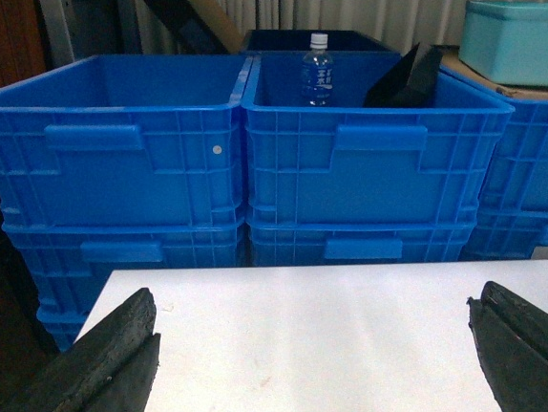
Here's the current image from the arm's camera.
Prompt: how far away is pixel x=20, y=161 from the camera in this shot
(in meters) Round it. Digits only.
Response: 0.45

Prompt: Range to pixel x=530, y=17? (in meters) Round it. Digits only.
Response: 0.51

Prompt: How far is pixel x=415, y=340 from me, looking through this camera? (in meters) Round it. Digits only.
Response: 0.41

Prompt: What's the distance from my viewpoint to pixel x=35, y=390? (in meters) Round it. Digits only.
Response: 0.07

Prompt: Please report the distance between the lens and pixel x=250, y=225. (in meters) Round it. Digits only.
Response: 0.51

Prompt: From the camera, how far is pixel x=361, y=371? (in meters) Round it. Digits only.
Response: 0.37

